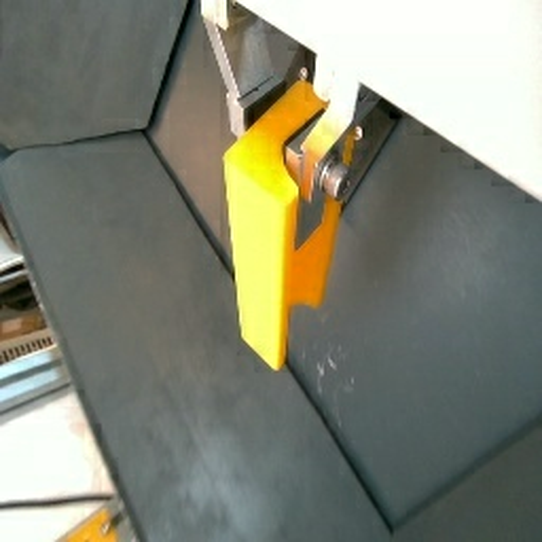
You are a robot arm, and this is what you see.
**Question:** Which has the larger depth value, the point at x=504, y=223 or the point at x=407, y=301?
**Answer:** The point at x=407, y=301 is deeper.

**Question:** Check whether the distance from the camera to the point at x=123, y=136 is below 840mm.
**Answer:** yep

**Question:** Which of the two, the point at x=513, y=369 or the point at x=257, y=443, is further from the camera?
**Answer:** The point at x=257, y=443 lies farther out.

**Question:** Tell me how far it is between the point at x=407, y=301 and the point at x=504, y=223.
**Answer:** Roughly 90mm.

**Question:** Depth of the point at x=350, y=377 from the viewer?
**Answer:** Around 348mm.

**Question:** Depth estimate for the point at x=297, y=49, please.
**Answer:** Approximately 344mm.

